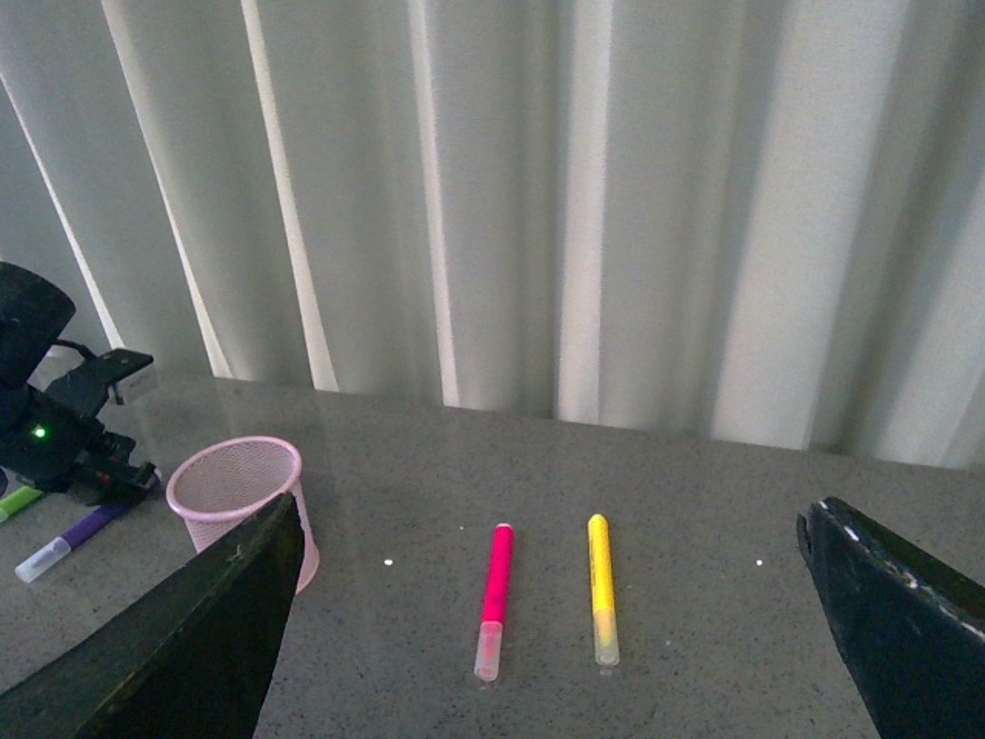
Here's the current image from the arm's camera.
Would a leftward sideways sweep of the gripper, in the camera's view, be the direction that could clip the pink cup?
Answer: Yes
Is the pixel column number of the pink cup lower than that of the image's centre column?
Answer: Yes
